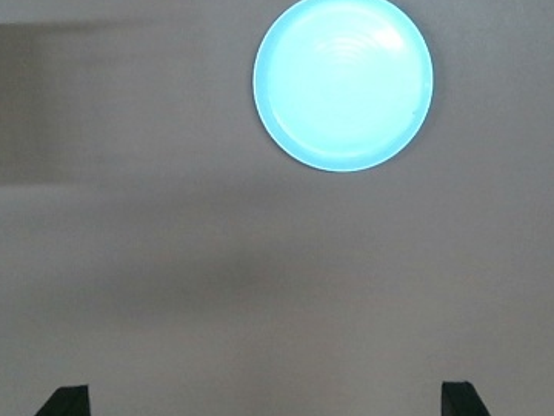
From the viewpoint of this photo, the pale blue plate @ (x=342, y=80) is 0.617 metres away.
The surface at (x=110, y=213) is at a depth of 0.669 metres.
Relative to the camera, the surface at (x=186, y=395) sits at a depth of 0.707 metres.
